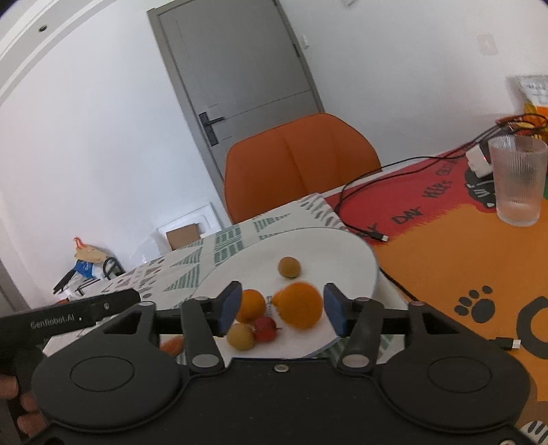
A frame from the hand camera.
Prompt: Is the small brown fruit at (x=288, y=266) over 0.4 inches wide? True or false?
Response: true

Prompt: Considering the location of the white plate at (x=332, y=255), what displacement along the camera's left/right, up/down and forward/back would the small brown fruit at (x=288, y=266) need to reach it? I need it in inches. Count left and up and forward as positive.
Response: (-1.9, +0.5, -0.5)

